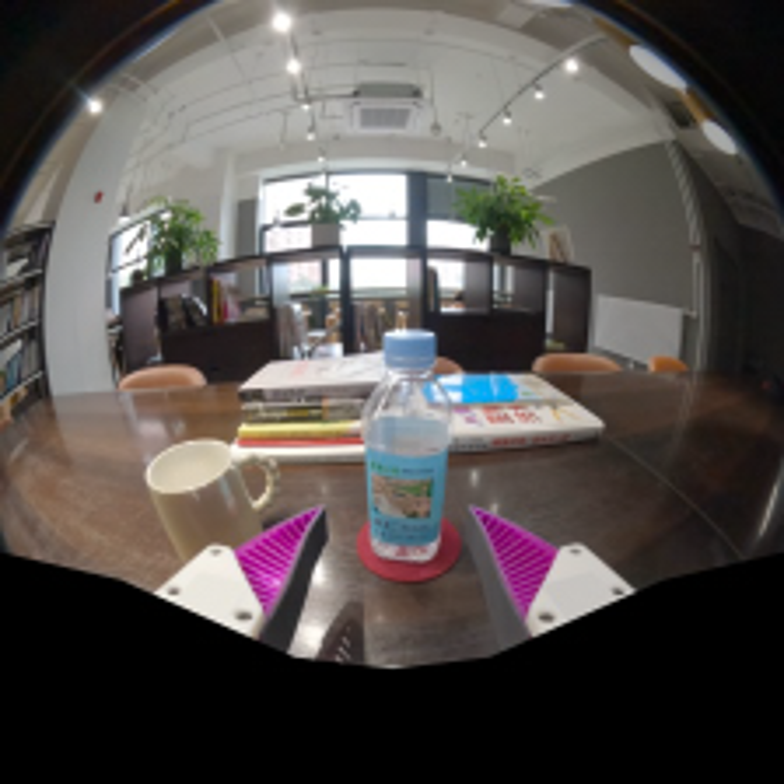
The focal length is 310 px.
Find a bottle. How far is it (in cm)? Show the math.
Location: (407, 418)
Edge pixels: (365, 446), (446, 446)
Span in pixels = 446 - 365 = 81 px
Physical span ~ 5.0 cm
Depth = focal length * physical span / span in pixels = 310 * 5.0 / 81 = 19.1 cm
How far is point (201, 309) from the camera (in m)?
1.449
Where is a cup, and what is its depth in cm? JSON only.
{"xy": [201, 495], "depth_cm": 16.6}
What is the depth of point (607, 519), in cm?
23.2
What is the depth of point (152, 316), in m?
1.632
